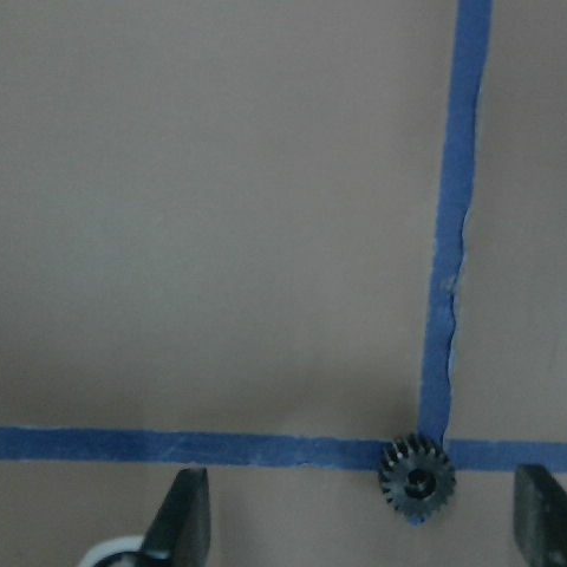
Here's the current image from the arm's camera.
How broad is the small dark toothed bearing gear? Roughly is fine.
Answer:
1 inch
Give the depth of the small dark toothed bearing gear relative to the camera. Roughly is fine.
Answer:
6 inches
